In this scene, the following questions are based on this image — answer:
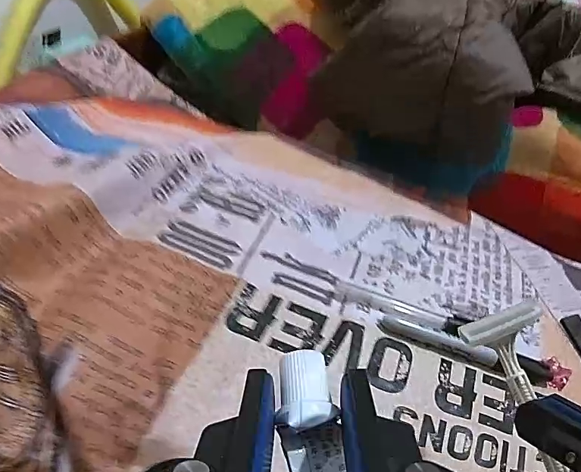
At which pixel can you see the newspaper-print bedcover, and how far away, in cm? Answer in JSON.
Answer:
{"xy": [127, 250], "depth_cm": 31.2}

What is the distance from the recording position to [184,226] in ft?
1.12

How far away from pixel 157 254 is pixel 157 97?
1.169 feet

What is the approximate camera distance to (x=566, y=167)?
46.0 centimetres

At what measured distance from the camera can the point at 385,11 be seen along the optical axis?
396mm

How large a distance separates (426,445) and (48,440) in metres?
0.21

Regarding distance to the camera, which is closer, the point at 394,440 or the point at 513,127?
the point at 394,440

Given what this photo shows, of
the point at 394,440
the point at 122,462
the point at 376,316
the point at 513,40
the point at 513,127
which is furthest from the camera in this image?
the point at 513,127

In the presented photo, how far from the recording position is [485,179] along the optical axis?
0.49 m

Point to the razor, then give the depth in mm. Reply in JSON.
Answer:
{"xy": [506, 333], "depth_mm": 192}

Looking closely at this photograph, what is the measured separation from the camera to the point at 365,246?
0.36m

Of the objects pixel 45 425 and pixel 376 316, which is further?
pixel 376 316

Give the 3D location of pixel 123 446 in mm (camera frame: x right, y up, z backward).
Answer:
(-88, -108, -213)

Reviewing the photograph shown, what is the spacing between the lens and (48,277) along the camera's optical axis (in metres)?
0.28

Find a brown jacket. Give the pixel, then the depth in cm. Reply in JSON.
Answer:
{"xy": [430, 53], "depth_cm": 38.2}

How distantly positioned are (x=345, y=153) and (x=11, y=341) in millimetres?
421

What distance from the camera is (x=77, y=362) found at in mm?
238

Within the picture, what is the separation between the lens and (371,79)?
0.42 metres

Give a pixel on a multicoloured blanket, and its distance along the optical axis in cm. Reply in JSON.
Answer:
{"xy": [559, 159], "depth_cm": 46.0}

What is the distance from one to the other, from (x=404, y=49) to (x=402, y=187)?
131mm

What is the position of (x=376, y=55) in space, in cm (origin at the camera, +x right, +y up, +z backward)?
(7.9, 17.0, -40.8)
